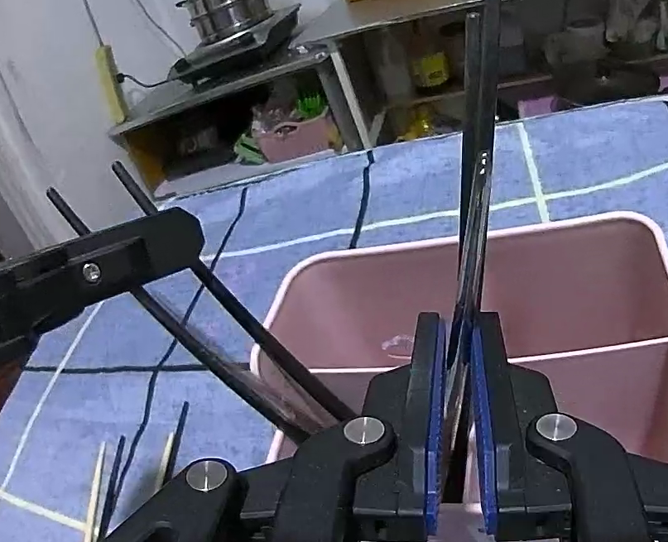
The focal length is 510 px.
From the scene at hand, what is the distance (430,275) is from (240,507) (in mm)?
146

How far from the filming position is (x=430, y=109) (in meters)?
1.538

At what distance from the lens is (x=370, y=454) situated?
0.078 metres

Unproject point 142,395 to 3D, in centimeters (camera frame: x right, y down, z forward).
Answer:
(-16.7, 10.8, 40.9)

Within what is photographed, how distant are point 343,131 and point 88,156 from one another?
0.746m

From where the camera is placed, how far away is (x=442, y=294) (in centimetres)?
20.8

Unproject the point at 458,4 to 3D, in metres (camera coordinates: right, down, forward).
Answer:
(0.259, -0.594, 1.003)

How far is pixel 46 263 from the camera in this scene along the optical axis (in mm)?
113

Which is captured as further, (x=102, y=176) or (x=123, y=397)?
(x=102, y=176)

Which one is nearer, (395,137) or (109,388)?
(109,388)

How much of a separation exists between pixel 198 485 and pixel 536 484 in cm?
5.2

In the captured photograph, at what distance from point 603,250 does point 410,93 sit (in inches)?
55.37

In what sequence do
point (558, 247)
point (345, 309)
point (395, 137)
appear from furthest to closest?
point (395, 137) → point (345, 309) → point (558, 247)

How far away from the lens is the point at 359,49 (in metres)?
1.309

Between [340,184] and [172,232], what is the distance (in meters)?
0.405

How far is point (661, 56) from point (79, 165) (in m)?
1.674

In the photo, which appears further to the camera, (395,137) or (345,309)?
(395,137)

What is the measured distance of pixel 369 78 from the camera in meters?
1.366

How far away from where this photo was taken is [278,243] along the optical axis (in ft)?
1.653

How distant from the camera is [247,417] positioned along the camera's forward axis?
1.147 ft

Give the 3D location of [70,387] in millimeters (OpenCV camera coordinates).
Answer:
(-268, 121, 454)

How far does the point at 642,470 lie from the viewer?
0.067 m

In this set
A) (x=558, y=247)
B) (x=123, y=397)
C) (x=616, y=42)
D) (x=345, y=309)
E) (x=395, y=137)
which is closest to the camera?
(x=558, y=247)
